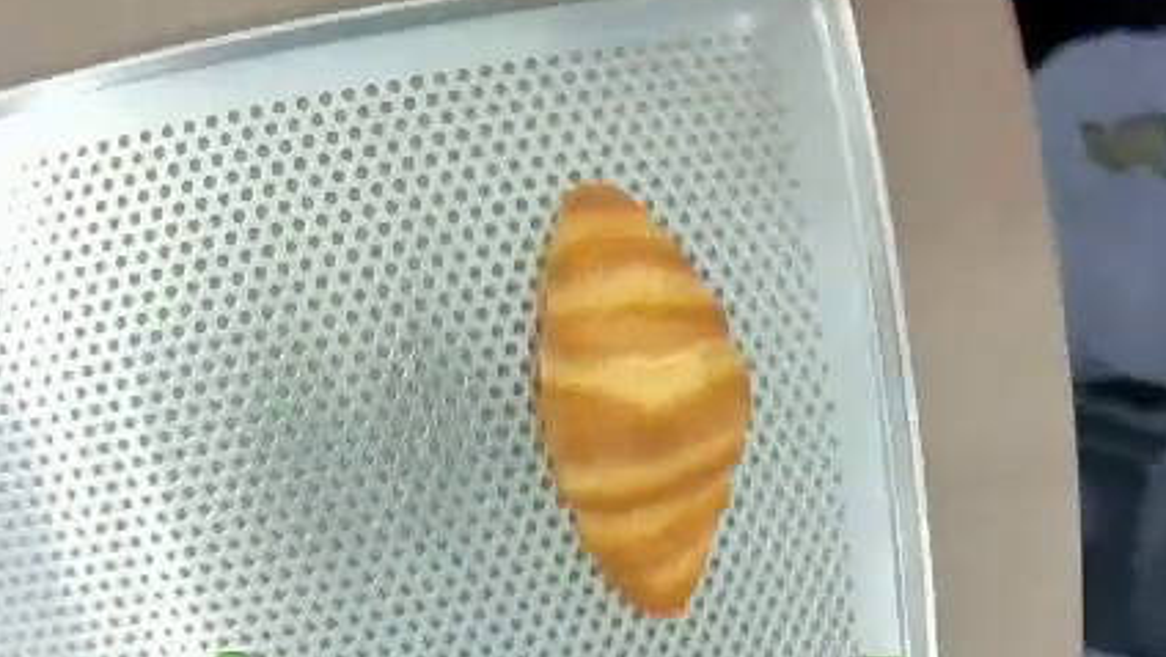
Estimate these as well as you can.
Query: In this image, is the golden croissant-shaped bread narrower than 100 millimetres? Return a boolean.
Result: true
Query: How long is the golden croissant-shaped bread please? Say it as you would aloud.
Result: one hundred thirty-nine millimetres
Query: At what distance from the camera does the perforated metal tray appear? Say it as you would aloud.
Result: three hundred twenty-nine millimetres
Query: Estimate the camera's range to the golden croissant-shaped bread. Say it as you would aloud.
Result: three hundred five millimetres
